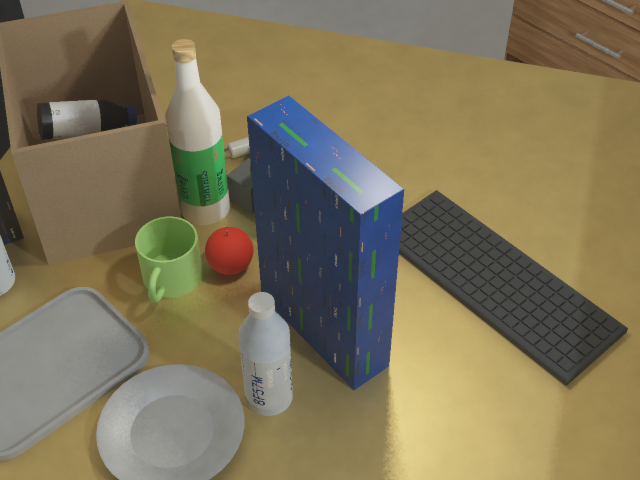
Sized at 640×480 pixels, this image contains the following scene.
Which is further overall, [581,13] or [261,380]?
[581,13]

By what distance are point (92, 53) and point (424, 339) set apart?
2.264 ft

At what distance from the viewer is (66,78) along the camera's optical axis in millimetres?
1500

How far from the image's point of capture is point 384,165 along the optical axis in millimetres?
1511

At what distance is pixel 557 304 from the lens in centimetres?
129.6

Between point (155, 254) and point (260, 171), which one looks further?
point (155, 254)

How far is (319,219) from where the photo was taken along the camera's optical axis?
1063 mm

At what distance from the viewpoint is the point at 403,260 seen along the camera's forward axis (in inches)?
54.12

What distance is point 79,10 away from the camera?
1.43m

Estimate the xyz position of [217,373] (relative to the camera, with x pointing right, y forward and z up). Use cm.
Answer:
(-13.5, 124.3, -17.6)

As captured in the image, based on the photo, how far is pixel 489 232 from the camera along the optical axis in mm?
1388

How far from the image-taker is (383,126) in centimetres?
157.6

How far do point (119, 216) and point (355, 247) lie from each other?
1.506 feet

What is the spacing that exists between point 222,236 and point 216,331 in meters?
0.14

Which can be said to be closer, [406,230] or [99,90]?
[406,230]

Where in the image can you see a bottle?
[265, 357]

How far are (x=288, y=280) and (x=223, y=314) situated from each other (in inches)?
5.38

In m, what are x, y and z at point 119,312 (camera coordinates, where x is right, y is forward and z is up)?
(-0.277, 1.299, -0.100)
